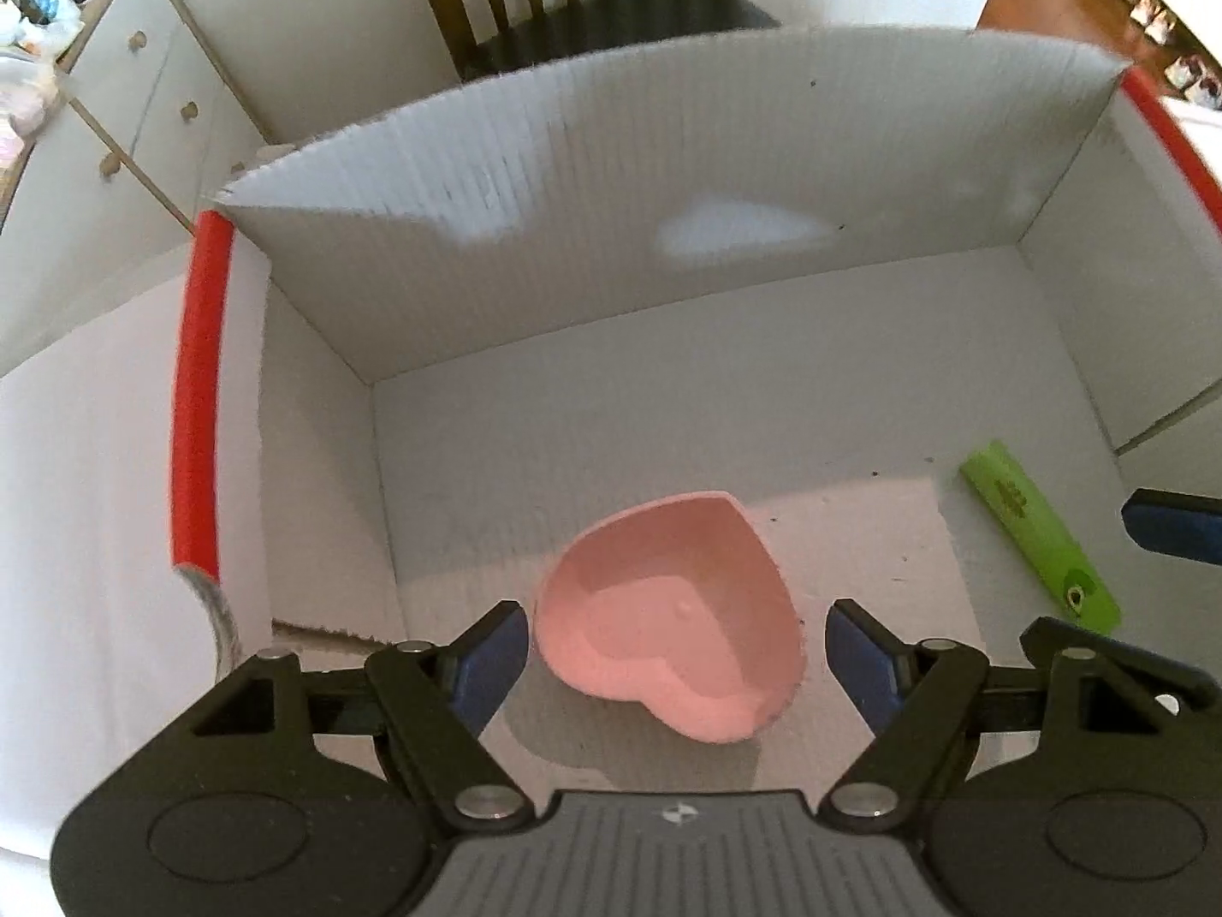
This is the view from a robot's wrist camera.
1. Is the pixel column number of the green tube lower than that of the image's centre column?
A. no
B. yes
A. no
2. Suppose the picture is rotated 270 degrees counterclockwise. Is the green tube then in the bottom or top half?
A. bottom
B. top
A. bottom
